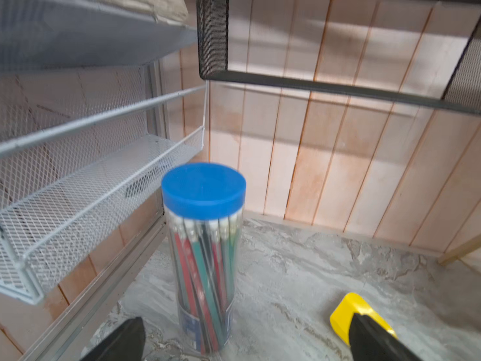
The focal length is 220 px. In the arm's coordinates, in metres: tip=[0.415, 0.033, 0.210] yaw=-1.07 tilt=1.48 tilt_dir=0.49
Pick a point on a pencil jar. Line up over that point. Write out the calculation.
Pencil jar: pixel (202, 258)
Going straight down, the gripper lands: below the image
Error right in the image ≈ -0.033 m
Error up in the image ≈ 0.075 m
Image right, in the arm's axes = (cos(yaw), sin(yaw)) = (cos(-1.07), sin(-1.07)) = (0.480, -0.877)
Image up, in the arm's axes = (-sin(yaw), cos(yaw)) = (0.877, 0.480)
Move = error right * image right + error up * image up = -0.033 * (0.480, -0.877) + 0.075 * (0.877, 0.480) = (0.050, 0.065) m
Goal = tip + move = (0.415, 0.033) + (0.050, 0.065) = (0.465, 0.098) m
Length of the move = sqrt(0.050^2 + 0.065^2) = 0.082 m
Already lined up (within 0.02 m)? 0.082 >= 0.02, so no
